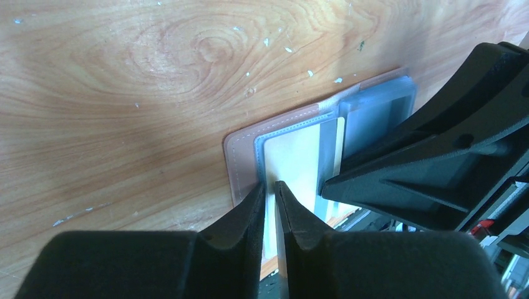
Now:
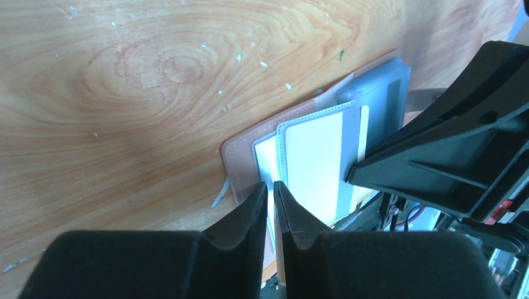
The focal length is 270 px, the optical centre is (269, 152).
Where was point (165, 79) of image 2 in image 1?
[200, 58]
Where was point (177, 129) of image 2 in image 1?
[207, 107]
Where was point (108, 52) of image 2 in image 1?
[152, 29]
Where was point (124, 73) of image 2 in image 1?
[165, 49]
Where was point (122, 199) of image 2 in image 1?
[155, 169]
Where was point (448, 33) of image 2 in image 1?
[468, 30]
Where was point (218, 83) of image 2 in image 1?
[246, 65]
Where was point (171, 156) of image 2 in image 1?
[201, 132]
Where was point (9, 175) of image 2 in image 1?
[64, 136]
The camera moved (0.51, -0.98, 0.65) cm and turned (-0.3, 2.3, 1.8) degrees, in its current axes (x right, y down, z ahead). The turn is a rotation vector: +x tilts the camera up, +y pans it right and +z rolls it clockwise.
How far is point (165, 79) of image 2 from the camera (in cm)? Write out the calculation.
Same point in image 1: (200, 58)
Lens distortion: small
Without the rotation = (200, 58) rotated by (0.3, -2.3, -1.8) degrees = (185, 58)
Parallax in y = 58 - 79 = -21 px
Pixels from centre = 58 - 152 = -94 px
Depth = (focal length * move down - pixels from centre * move ahead) / parallax = (270 * (-0.98) - (-94) * 0.65) / (-21) = (-264.6 - (-61.1)) / (-21) = -203.5 / (-21) = 9.7 cm
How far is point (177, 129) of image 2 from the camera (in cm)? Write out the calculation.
Same point in image 1: (207, 107)
Lens distortion: small
Without the rotation = (207, 107) rotated by (0.3, -2.3, -1.8) degrees = (194, 107)
Parallax in y = 107 - 129 = -22 px
Pixels from centre = 107 - 152 = -45 px
Depth = (focal length * move down - pixels from centre * move ahead) / parallax = (270 * (-0.98) - (-45) * 0.65) / (-22) = (-264.6 - (-29.25)) / (-22) = -235.35 / (-22) = 10.7 cm
